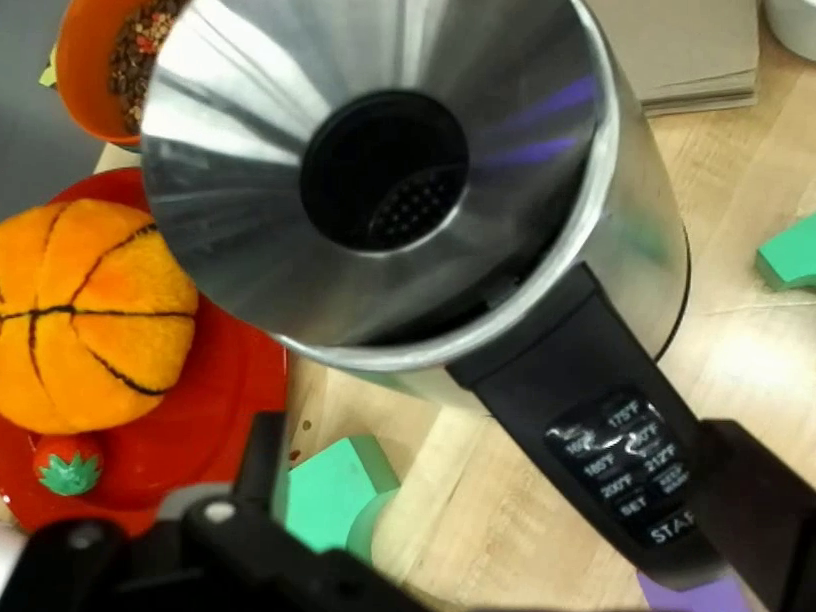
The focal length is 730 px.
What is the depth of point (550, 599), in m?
0.38
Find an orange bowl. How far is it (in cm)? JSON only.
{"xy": [91, 41], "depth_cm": 45.9}
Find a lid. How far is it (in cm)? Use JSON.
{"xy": [367, 126], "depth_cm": 15.9}
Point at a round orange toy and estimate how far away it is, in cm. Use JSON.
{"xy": [78, 291], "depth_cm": 39.3}
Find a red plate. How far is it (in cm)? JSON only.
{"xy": [176, 448], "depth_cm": 46.9}
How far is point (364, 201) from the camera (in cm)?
16.8
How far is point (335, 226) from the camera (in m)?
0.17
